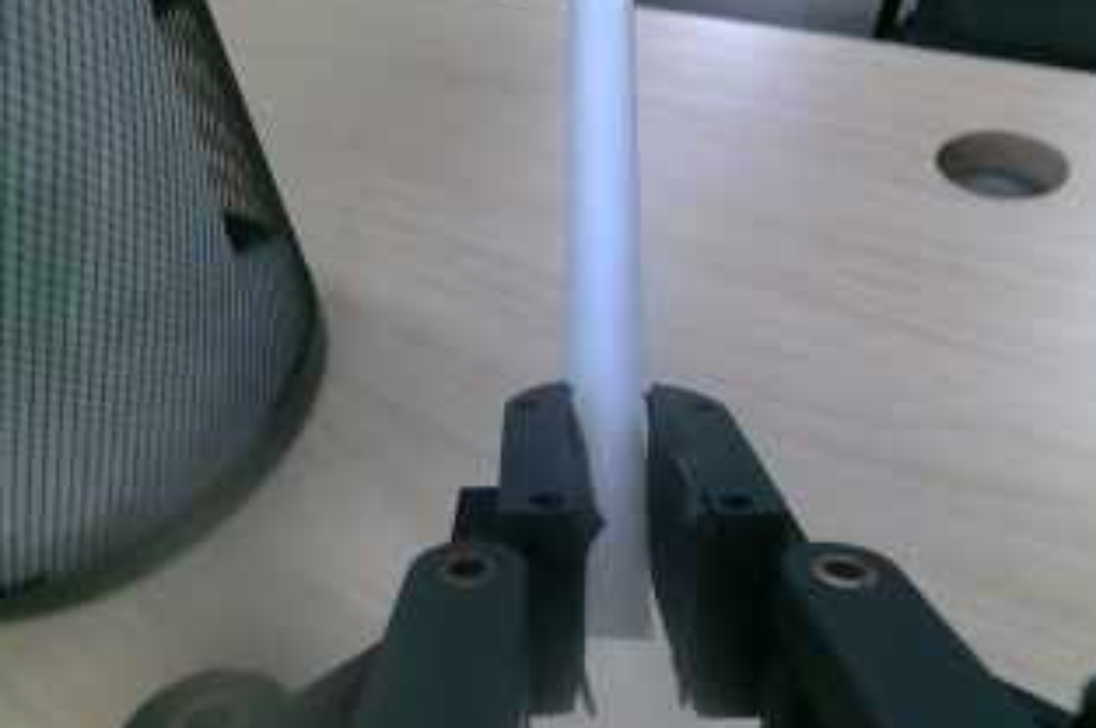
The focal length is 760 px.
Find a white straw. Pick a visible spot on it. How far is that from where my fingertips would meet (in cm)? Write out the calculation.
Where the fingertips would meet: pixel (601, 446), depth ≈ 11.2 cm
White straw: pixel (607, 372), depth ≈ 11.1 cm
Forward = object depth − fingertip depth = 11.1 − 11.2 = -0.1 cm
Right of the fingertips ≈ 0.1 cm
Down from the fingertips ≈ -1.1 cm
Distance = √(forward² + right² + down²) = √((-0.1)² + 0.1² + (-1.1)²) = 1.1 cm
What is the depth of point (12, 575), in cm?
22.8
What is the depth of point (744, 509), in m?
0.07
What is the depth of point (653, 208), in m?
0.33
